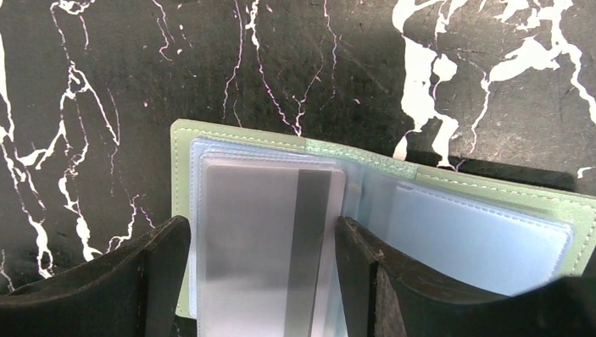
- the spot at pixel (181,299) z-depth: 0.184 m
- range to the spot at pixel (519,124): 0.128 m
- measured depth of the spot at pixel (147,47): 0.152 m
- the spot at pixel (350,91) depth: 0.138 m
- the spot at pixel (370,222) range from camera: 0.148 m
